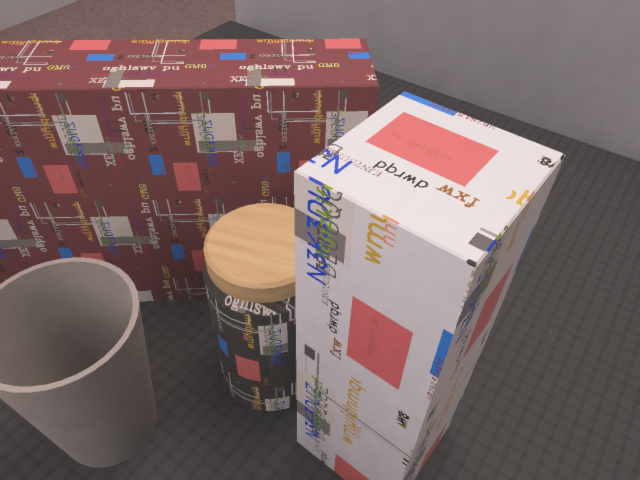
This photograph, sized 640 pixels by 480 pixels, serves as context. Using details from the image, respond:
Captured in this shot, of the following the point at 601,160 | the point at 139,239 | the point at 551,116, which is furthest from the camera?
the point at 551,116

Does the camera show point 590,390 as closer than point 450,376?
No

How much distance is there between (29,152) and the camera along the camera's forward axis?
308 mm

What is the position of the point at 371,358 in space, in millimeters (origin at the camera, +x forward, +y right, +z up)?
(220, 21, -49)

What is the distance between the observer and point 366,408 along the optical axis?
24.8cm

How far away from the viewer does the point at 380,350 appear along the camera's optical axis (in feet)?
0.697

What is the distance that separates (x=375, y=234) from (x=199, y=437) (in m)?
0.224

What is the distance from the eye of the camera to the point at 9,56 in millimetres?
305

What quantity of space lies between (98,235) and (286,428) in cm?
17.8

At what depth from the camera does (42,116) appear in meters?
0.292

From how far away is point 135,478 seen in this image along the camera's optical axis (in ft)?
1.037

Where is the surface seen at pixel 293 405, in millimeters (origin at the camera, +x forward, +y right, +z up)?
(345, -17, -107)

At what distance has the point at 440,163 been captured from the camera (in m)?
0.188

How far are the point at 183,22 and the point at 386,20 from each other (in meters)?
2.461

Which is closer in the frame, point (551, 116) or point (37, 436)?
point (37, 436)

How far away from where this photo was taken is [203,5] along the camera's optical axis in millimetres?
2978

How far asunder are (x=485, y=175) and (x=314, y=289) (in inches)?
3.19

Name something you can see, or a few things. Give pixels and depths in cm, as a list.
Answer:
- cup [66, 340]: 31.8 cm
